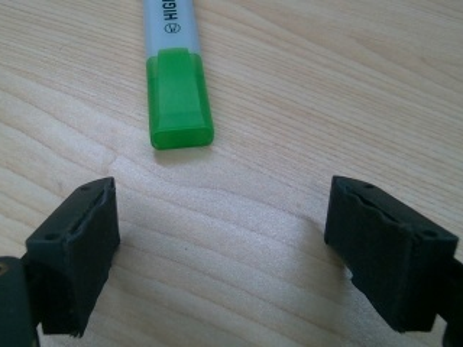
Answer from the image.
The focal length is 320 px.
From the lens, the green cap @ 178,106 is about 11.9 centimeters away.
From the viewpoint of this photo, the green-capped highlighter @ 181,126 is 11.6 centimeters away.
The breadth of the green cap @ 178,106 is about 2.2 centimeters.
